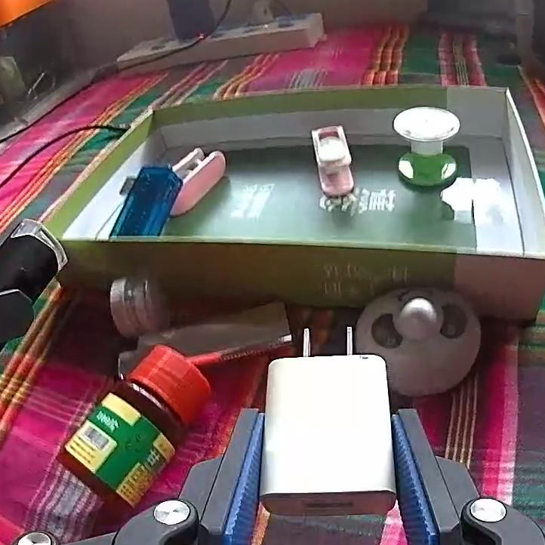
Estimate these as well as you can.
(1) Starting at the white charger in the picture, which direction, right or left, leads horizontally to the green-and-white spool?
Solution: right
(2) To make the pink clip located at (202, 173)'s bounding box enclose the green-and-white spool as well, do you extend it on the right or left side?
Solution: right
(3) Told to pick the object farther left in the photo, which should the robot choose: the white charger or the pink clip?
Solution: the pink clip
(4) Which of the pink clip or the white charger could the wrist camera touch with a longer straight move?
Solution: the pink clip
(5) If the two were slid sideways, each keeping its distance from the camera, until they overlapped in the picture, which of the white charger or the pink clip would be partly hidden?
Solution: the pink clip
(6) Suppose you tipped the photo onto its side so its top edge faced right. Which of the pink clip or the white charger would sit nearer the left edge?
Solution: the white charger
